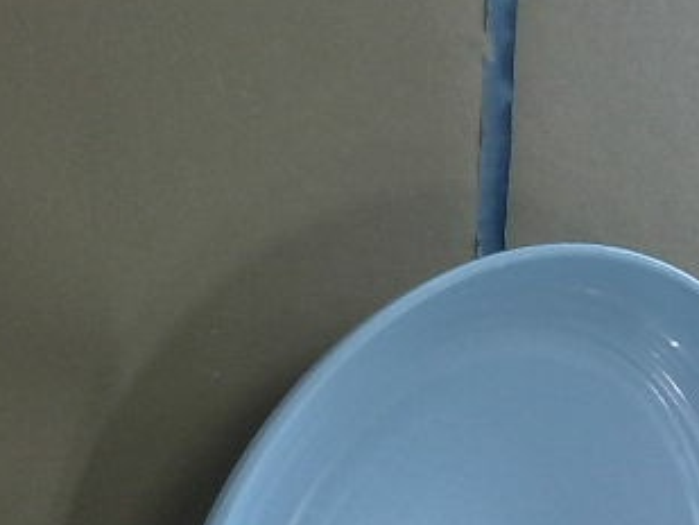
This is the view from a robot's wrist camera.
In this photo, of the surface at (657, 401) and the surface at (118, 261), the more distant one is the surface at (657, 401).
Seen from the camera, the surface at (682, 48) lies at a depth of 29.4 centimetres.
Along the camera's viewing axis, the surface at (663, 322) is 27.3 centimetres out.
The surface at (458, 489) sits 25.9 centimetres from the camera.
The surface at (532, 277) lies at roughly 24.7 centimetres from the camera.
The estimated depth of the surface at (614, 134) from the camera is 28.4 centimetres.
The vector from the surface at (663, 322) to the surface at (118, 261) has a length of 14.1 centimetres.
